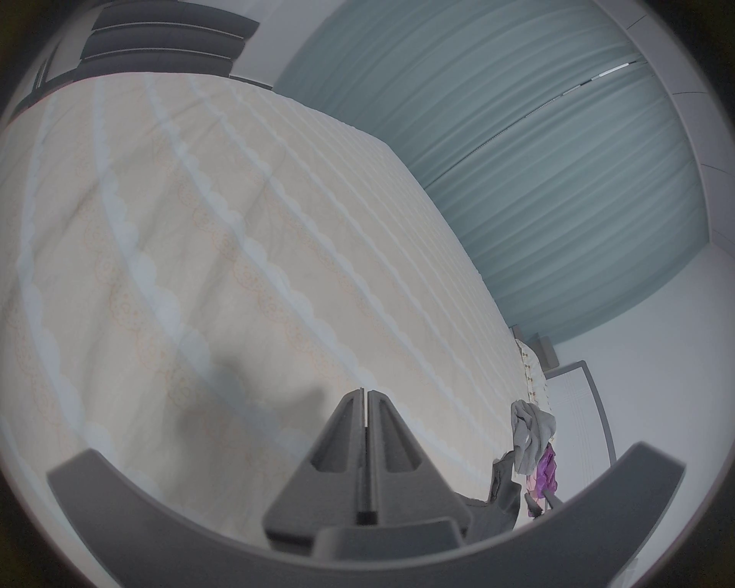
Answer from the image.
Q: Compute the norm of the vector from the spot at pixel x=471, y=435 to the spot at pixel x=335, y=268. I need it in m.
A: Looks like 0.324 metres.
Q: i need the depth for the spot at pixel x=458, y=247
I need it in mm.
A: The camera is 890 millimetres from the spot at pixel x=458, y=247.
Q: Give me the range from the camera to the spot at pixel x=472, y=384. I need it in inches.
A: Looks like 12.9 inches.
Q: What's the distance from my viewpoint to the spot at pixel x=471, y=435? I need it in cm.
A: 25.3 centimetres from the camera.
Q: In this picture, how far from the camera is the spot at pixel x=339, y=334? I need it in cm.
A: 16.9 centimetres or so.
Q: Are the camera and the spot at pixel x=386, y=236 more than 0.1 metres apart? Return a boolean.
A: True
